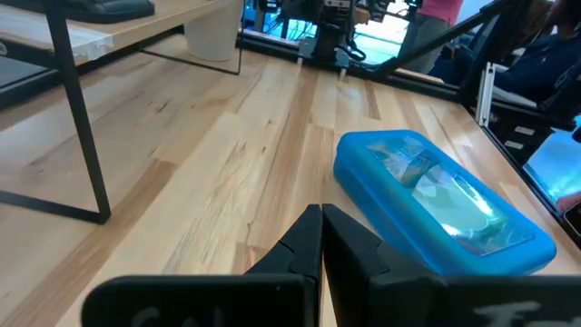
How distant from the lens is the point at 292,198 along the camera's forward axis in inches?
13.11

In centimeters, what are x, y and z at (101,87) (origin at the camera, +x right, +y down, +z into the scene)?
(-28.8, -11.8, 43.6)

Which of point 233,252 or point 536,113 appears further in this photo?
point 536,113

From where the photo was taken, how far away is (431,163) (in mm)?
359

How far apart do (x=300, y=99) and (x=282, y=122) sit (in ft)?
0.347

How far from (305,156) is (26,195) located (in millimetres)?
296

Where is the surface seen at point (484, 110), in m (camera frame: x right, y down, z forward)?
(0.425, -0.124, 0.648)

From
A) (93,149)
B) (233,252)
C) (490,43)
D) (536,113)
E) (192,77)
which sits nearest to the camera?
(93,149)

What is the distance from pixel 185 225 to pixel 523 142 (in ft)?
2.798

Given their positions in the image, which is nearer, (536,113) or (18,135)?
(18,135)

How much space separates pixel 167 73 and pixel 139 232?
14.18 inches

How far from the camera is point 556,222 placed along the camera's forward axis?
0.398m

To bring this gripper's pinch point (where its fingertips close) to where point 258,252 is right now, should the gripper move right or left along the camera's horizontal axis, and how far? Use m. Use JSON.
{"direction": "left", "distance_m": 0.042}

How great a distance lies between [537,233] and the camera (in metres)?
0.278

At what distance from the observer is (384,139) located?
375 millimetres

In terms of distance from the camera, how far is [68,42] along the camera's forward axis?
171mm

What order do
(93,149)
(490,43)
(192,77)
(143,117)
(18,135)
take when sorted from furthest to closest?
1. (490,43)
2. (192,77)
3. (143,117)
4. (18,135)
5. (93,149)

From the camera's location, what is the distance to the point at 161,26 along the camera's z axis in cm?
27.2

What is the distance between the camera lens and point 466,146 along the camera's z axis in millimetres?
537

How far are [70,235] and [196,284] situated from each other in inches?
10.66

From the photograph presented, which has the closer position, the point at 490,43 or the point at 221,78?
the point at 221,78

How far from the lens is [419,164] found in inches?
13.91

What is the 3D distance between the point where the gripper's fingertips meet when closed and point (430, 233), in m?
0.187

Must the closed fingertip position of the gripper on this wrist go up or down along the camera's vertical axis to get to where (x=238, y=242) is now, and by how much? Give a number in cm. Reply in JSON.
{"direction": "down", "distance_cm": 5.1}

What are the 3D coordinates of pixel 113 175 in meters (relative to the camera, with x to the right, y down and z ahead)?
(-0.187, 0.010, 0.302)

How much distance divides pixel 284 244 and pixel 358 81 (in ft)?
2.265

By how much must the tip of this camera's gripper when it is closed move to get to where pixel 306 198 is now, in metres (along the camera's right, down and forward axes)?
(0.005, 0.018, 0.228)
